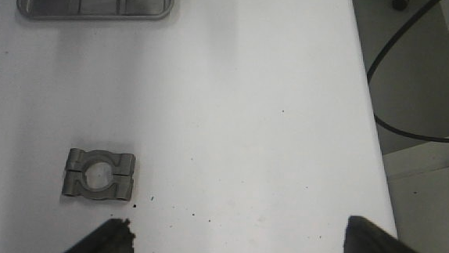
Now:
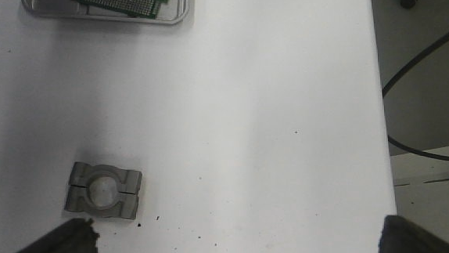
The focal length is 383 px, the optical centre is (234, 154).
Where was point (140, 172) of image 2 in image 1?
[133, 155]
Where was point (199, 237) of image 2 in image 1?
[193, 214]
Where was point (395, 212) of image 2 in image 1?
[384, 181]
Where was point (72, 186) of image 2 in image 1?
[68, 171]
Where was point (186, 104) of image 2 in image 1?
[175, 91]
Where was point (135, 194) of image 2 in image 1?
[129, 176]
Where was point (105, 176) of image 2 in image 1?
[100, 162]
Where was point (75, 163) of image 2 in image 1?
[71, 149]
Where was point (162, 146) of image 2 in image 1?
[154, 130]
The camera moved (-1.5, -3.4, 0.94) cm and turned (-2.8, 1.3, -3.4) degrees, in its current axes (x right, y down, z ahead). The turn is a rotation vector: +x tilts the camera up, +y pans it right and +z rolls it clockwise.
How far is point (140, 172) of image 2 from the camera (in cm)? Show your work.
Match in image 1: (133, 155)
Lens distortion: small
Corrected for the turn = (133, 155) rotated by (2.8, -1.3, 3.4) degrees = (124, 130)
Parallax in y = 130 - 172 = -42 px
Pixels from centre = 130 - 154 = -24 px
Depth = (focal length * move down - pixels from centre * move ahead) / parallax = (383 * (-3.4) - (-24) * 0.94) / (-42) = (-1302.2 - (-22.56)) / (-42) = -1279.64 / (-42) = 30.5 cm
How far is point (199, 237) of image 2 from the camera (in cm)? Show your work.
Match in image 1: (193, 214)
Lens distortion: small
Corrected for the turn = (193, 214) rotated by (2.8, -1.3, 3.4) degrees = (182, 192)
Parallax in y = 192 - 237 = -45 px
Pixels from centre = 192 - 154 = 38 px
Depth = (focal length * move down - pixels from centre * move ahead) / parallax = (383 * (-3.4) - 38 * 0.94) / (-45) = (-1302.2 - 35.72) / (-45) = -1337.92 / (-45) = 29.7 cm
